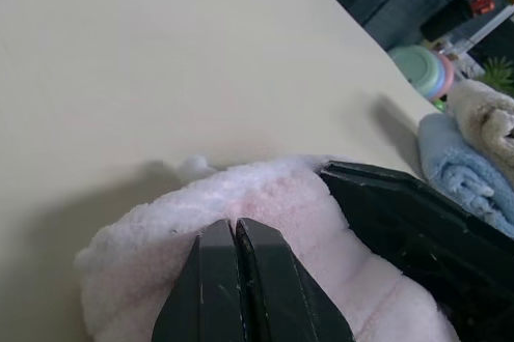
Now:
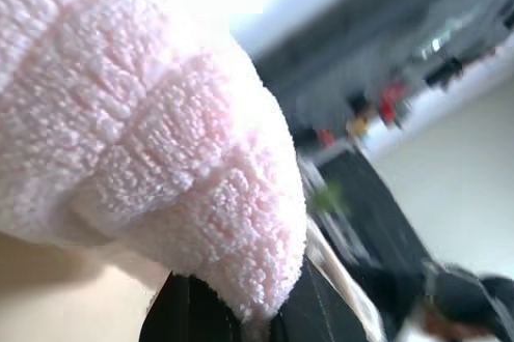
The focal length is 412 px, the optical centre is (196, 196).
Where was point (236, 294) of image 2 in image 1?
moved
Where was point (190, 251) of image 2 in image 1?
moved
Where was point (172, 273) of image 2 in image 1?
on the gripper
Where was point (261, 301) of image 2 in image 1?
moved
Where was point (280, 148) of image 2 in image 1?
moved
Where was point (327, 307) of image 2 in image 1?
on the gripper
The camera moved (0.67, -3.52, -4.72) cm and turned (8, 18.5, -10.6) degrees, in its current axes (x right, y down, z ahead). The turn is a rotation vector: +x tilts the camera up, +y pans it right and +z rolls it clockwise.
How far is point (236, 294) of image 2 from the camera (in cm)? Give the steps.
Match in image 1: it moved, so can't triangulate
Depth ≈ 6.4 cm
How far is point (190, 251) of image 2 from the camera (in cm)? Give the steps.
Match in image 1: it moved, so can't triangulate
Depth ≈ 6.3 cm
